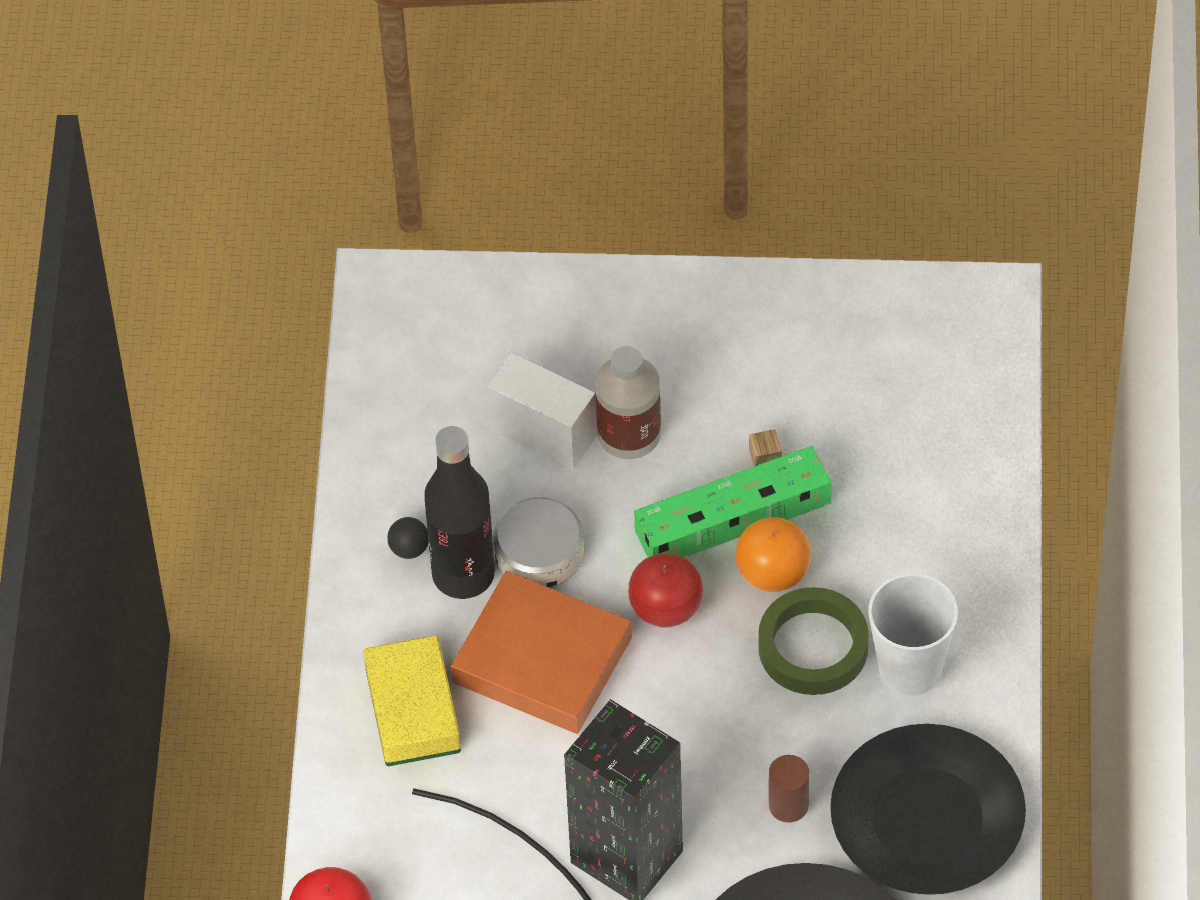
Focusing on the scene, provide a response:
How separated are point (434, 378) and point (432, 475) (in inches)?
10.35

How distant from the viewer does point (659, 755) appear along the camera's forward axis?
4.80 metres

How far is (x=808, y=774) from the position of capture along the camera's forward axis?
16.232 feet

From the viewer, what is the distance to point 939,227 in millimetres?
6299

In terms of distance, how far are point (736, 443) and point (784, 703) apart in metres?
0.29

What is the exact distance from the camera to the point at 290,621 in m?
6.03

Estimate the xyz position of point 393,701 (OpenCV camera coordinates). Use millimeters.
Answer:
(-192, 233, 5028)

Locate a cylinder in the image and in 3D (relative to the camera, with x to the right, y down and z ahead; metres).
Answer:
(788,788), at (0.172, 0.309, 4.940)

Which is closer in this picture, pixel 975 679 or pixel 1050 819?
pixel 975 679

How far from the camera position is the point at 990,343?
527.3cm

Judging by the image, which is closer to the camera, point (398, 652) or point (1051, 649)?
point (398, 652)

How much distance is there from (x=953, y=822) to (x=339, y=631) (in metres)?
0.61

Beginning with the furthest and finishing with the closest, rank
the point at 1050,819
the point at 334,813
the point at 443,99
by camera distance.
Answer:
the point at 443,99 > the point at 1050,819 > the point at 334,813

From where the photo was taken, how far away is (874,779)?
500.3cm

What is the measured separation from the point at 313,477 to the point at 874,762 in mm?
1291

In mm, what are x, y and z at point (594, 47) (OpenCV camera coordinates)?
(-7, -479, 6453)

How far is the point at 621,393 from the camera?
16.834 ft

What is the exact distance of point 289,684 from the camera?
5987 millimetres

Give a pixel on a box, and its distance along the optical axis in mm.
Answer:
[733,505], 5132 mm
